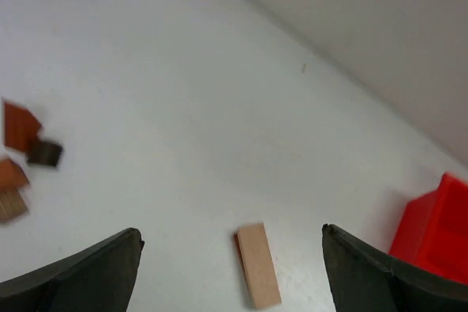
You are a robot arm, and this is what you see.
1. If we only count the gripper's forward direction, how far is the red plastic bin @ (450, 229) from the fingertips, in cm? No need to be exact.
approx. 14 cm
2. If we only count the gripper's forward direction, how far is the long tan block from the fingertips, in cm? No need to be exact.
approx. 7 cm
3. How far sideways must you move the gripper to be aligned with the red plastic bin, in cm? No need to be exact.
right by 28 cm
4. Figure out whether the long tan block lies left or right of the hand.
right
